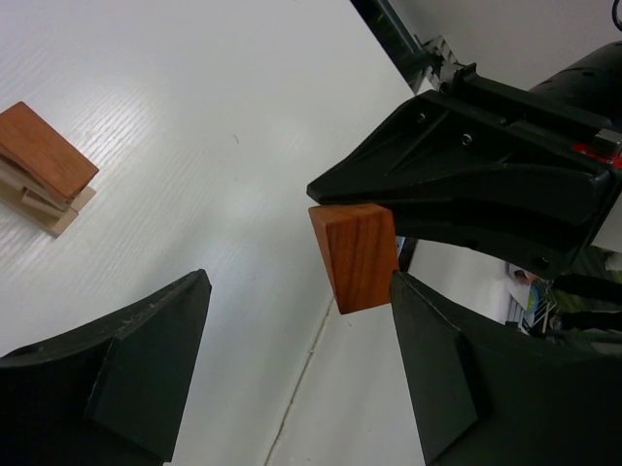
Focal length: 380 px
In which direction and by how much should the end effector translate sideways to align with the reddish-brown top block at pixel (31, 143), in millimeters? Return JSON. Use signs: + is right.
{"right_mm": -171}
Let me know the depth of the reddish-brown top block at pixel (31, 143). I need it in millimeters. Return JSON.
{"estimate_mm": 238}
